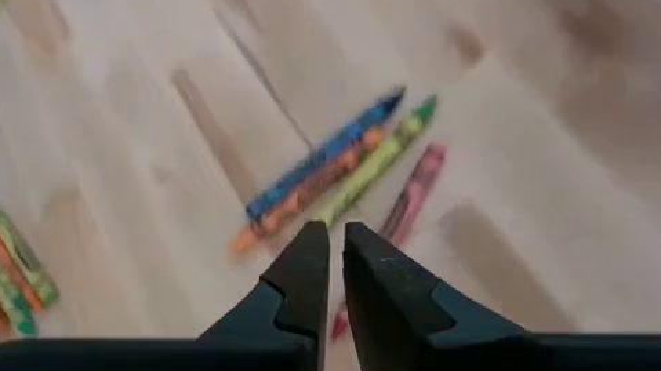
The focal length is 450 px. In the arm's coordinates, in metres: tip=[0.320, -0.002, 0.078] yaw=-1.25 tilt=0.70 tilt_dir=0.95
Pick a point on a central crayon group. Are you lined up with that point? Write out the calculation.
Central crayon group: pixel (337, 173)
Spot straight below the gripper: (421, 250)
Offset right in the image ≈ -0.035 m
Offset up in the image ≈ 0.034 m
Image right, in the arm's axes = (cos(yaw), sin(yaw)) = (cos(-1.25), sin(-1.25)) = (0.315, -0.949)
Image up, in the arm's axes = (-sin(yaw), cos(yaw)) = (0.949, 0.315)
Move = offset right × image right + offset up × image up = -0.035 × (0.315, -0.949) + 0.034 × (0.949, 0.315) = (0.021, 0.044) m
Target = tip + move = (0.320, -0.002) + (0.021, 0.044) = (0.341, 0.042) m
Distance to move = √(0.021² + 0.044²) = 0.049 m
Lined up (within 0.02 m)? 0.049 ≥ 0.02, so no
